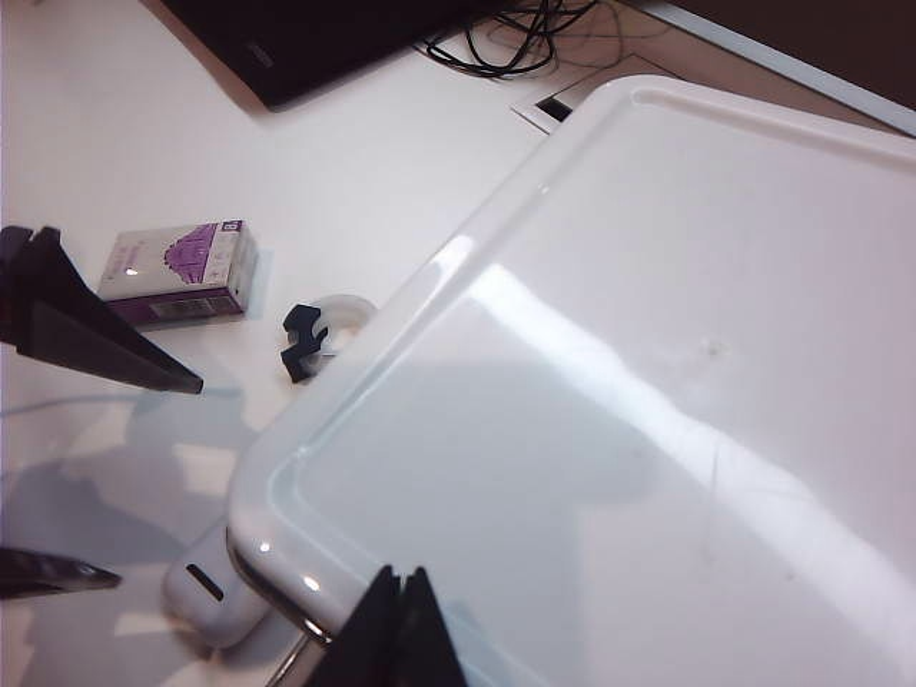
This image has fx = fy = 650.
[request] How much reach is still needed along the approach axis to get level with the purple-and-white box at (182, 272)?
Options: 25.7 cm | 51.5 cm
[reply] 25.7 cm
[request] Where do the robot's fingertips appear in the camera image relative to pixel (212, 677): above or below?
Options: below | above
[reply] above
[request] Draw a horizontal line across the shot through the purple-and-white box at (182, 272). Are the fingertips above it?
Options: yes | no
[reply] no
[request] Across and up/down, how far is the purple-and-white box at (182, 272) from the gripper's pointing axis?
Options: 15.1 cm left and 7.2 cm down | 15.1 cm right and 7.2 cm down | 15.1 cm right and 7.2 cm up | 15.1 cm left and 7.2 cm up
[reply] 15.1 cm left and 7.2 cm down
